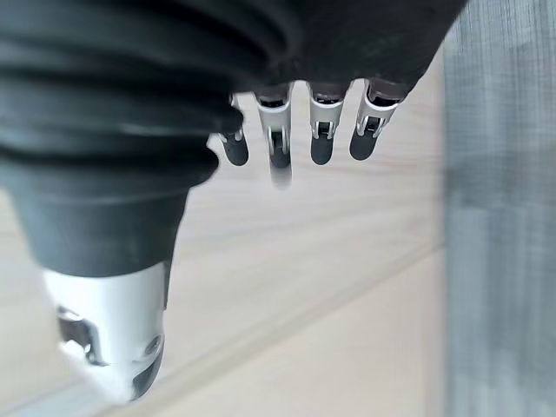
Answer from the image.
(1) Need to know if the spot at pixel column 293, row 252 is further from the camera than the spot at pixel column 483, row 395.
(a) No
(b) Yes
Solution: a
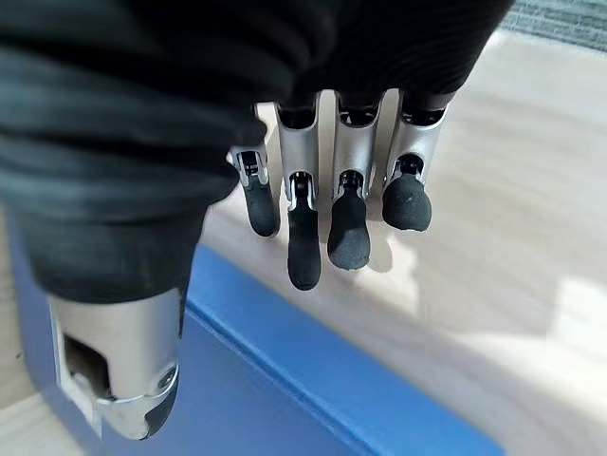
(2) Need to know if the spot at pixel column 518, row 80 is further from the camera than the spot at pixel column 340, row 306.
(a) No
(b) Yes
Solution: a
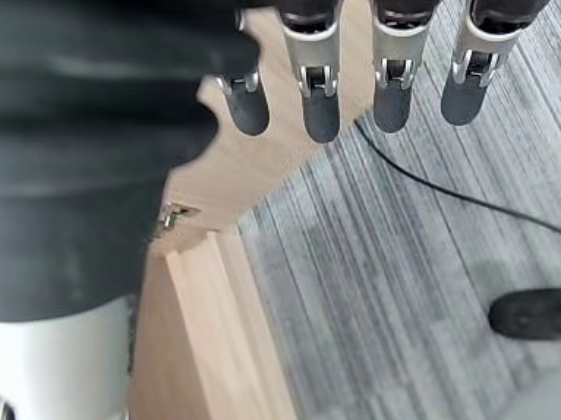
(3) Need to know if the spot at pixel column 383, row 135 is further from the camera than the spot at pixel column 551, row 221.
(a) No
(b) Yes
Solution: b
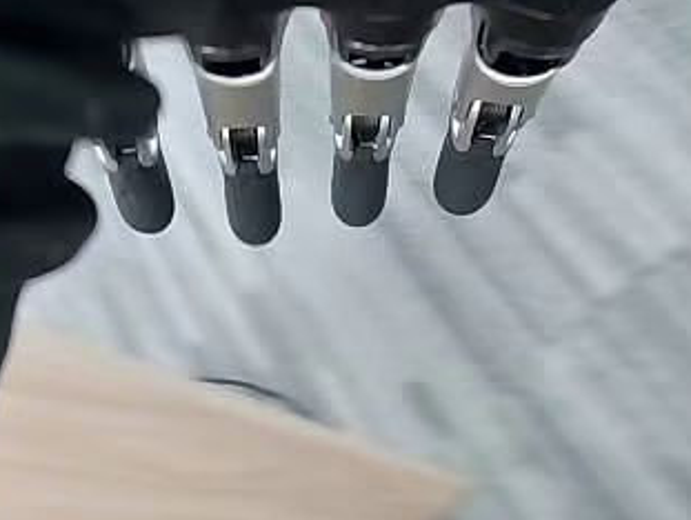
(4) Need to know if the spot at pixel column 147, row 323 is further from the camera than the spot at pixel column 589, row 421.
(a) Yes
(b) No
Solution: a
